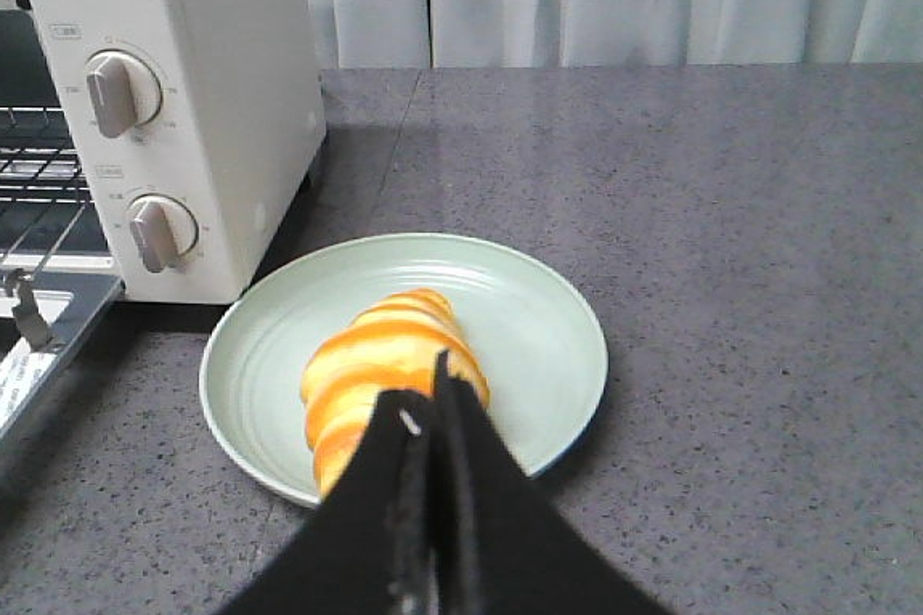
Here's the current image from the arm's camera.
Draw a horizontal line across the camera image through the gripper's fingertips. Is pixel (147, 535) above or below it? Pixel (147, 535) appears below the gripper's fingertips in the camera image.
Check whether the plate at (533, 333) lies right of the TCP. Yes.
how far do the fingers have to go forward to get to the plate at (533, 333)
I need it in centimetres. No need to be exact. It's 27 centimetres.
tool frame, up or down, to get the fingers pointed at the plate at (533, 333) Go down.
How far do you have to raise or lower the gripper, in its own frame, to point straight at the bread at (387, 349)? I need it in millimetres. It's 92 millimetres down in the gripper's frame.
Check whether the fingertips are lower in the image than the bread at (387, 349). Yes.
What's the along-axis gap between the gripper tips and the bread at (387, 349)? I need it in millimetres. Around 194 millimetres to go.
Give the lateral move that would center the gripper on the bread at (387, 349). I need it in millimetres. Something like 15 millimetres to the left.
